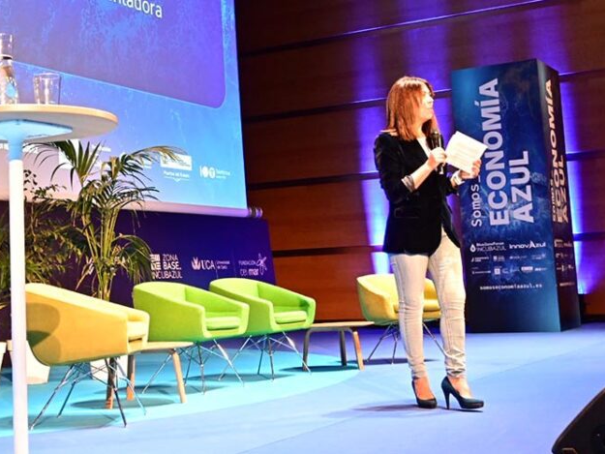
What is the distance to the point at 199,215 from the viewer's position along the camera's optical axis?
8619mm

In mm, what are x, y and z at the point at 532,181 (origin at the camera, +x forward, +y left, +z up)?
(8533, -2118, 418)

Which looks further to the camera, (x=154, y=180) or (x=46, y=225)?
(x=154, y=180)

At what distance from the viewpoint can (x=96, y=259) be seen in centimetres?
604

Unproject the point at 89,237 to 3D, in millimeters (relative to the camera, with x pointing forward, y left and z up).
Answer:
(6116, 1414, -71)

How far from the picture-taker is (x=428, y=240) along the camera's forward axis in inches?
157

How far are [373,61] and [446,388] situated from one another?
7.06 meters

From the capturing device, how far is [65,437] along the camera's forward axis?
392cm

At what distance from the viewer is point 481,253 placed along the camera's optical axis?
8777 mm

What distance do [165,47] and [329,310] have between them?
4.00 meters

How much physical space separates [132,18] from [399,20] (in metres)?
3.66

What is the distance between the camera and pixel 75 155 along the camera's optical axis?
618cm

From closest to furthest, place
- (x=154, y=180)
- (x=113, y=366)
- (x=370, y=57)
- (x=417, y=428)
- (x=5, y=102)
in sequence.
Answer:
(x=5, y=102) → (x=417, y=428) → (x=113, y=366) → (x=154, y=180) → (x=370, y=57)

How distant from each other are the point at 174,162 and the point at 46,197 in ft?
5.77

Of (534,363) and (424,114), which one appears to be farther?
(534,363)

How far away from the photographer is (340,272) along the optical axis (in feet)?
35.3

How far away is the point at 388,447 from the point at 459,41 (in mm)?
7555

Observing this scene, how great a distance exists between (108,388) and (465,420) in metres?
2.09

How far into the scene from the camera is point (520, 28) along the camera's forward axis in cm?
969

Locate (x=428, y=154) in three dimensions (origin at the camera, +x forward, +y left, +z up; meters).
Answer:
(4.10, -0.56, 0.32)

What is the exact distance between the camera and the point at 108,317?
4.38 m

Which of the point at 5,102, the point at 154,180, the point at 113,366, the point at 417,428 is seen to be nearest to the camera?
the point at 5,102

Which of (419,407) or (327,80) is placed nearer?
(419,407)
